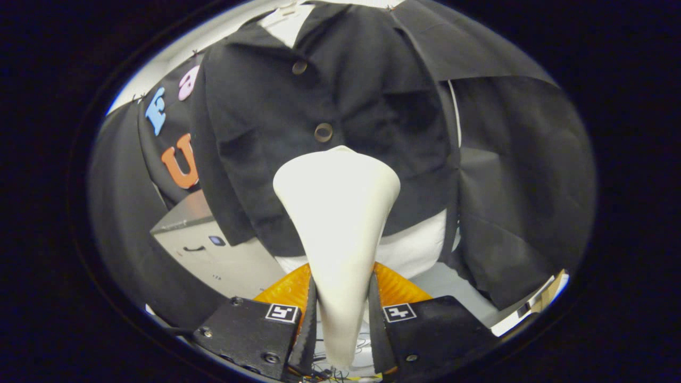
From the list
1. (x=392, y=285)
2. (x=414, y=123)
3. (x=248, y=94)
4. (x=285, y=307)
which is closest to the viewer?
(x=285, y=307)

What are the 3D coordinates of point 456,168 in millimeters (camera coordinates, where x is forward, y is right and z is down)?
(754, 581, -151)

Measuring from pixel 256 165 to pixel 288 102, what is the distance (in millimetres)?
109

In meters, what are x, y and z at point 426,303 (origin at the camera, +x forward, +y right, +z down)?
(0.064, 0.043, 0.067)

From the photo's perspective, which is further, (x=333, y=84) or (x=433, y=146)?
(x=433, y=146)

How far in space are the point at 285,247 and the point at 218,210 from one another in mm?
146

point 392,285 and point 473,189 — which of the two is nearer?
point 392,285

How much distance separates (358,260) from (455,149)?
87.7 cm

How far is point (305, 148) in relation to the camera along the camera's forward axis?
8.42 inches

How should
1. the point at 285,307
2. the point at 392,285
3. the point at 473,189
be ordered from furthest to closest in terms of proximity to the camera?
the point at 473,189, the point at 392,285, the point at 285,307

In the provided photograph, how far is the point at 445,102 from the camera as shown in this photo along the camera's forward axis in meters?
0.60

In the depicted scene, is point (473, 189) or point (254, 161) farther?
point (473, 189)

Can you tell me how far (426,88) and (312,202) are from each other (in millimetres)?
271

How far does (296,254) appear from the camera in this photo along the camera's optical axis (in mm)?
246

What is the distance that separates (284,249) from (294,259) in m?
0.02

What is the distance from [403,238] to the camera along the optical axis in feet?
0.89

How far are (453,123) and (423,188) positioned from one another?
0.68 meters

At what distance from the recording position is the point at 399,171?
0.25m

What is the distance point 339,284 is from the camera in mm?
101

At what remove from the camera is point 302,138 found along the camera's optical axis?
8.27 inches

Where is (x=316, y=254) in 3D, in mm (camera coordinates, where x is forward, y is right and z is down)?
(114, -21, 50)

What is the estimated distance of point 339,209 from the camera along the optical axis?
122 millimetres

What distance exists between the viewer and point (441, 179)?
0.28 meters
